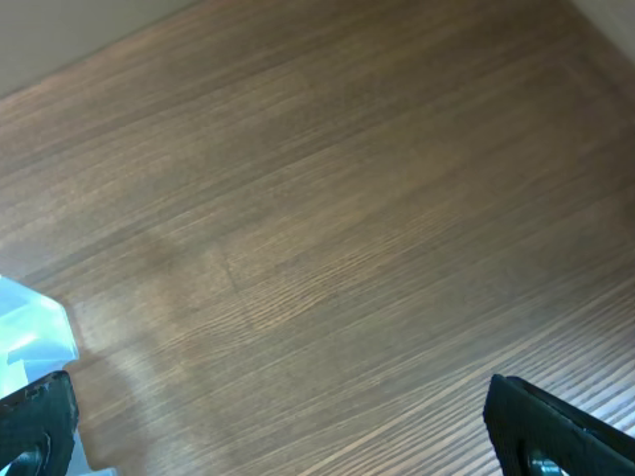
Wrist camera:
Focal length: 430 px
Do you think the spot at [589, 331] or the spot at [102, 32] is closer to the camera? -> The spot at [589, 331]
Compare the depth of the spot at [572, 415] and the spot at [498, 229]; which is closer to the camera? -> The spot at [572, 415]
distance from camera to the spot at [454, 355]? -> 39.9 centimeters
How far does the camera sit from the spot at [295, 200]? -> 44.4 centimeters
Tell me the distance between the camera and the spot at [114, 175]. -> 45.2 centimeters
